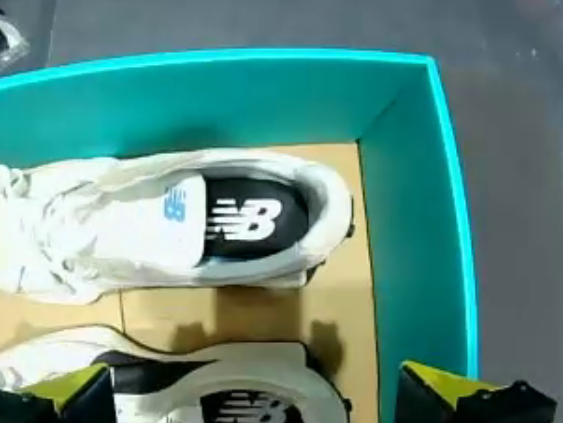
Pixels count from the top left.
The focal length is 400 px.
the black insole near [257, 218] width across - 6.6 cm
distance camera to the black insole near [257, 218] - 26.2 cm
